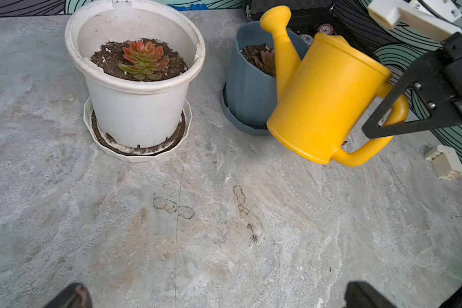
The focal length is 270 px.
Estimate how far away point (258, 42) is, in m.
0.476
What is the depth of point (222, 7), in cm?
72.5
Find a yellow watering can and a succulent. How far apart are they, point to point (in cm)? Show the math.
Yellow watering can: at (329, 85), depth ≈ 28.9 cm
Succulent: at (142, 52), depth ≈ 35.3 cm
Offset in the image plane ≈ 22.9 cm
Depth offset = 35.3 − 28.9 = 6.4 cm
Distance = √(offset in the image plane² + depth offset²) = √(22.9² + 6.4²) = 23.8 cm
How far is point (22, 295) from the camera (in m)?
0.284
